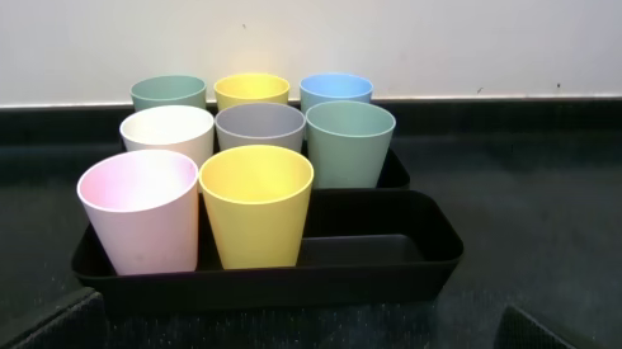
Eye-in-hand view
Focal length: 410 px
Question: How far off is the spot at column 128, row 155 from the tray seen at column 301, row 289 in cm? Round it. Answer in a sentence.
Answer: The 3D distance between the tray seen at column 301, row 289 and the spot at column 128, row 155 comes to 15 centimeters.

Question: How far does the tray seen at column 301, row 289 lie from the point of view of this shot in cm? Round it. Answer in a sentence.
Answer: The tray seen at column 301, row 289 sits 27 centimeters from the camera.

Question: How long would a straight line from the spot at column 53, row 272 to the spot at column 20, row 278 be in cm? Round it. Answer in a sentence.
Answer: distance from the spot at column 53, row 272 to the spot at column 20, row 278 is roughly 2 centimeters

Question: Estimate the camera's range to the spot at column 94, row 74. [cm] Round it. Answer in a sentence.
Answer: The distance between the lens and the spot at column 94, row 74 is 44 centimeters.

Question: How big is the depth gap between the spot at column 53, row 272 and the spot at column 192, row 208 in cm? Round it. Answer in a sentence.
Answer: Compared with the spot at column 192, row 208, the spot at column 53, row 272 is farther from the lens by 4 centimeters.

Question: What's the spatial distance between the spot at column 192, row 208 and the spot at column 94, row 74 in cm? Round it. Answer in a sentence.
Answer: The spot at column 192, row 208 and the spot at column 94, row 74 are 28 centimeters apart.

Question: Please tell me whether the spot at column 554, row 173 or the spot at column 20, row 278 is farther from the camera. Answer in a sentence.
Answer: Of the spot at column 554, row 173 and the spot at column 20, row 278, the more remote from the camera is the spot at column 554, row 173.

Question: Depth estimate for the spot at column 128, row 155, please. [cm] Round it. Answer in a sentence.
Answer: The spot at column 128, row 155 has a depth from the camera of 28 centimeters.

